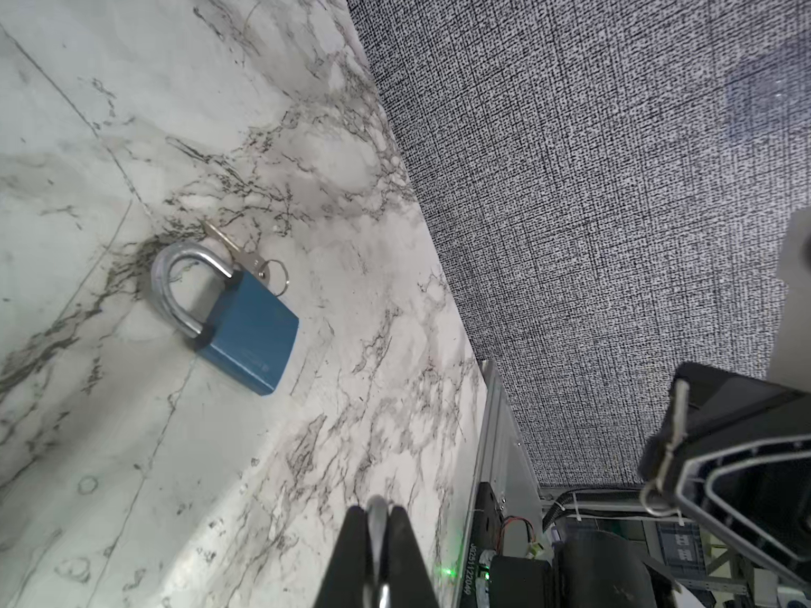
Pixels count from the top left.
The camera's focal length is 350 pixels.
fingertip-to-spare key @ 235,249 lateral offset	left: 6.8 centimetres
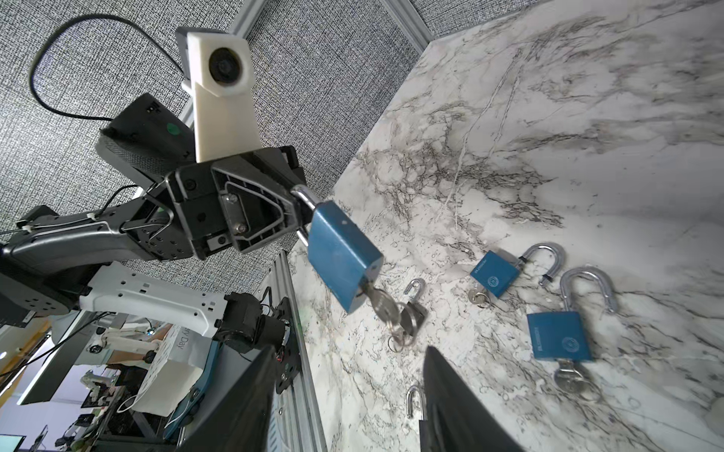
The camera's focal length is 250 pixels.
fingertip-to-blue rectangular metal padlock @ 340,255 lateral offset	left: 0.4 centimetres
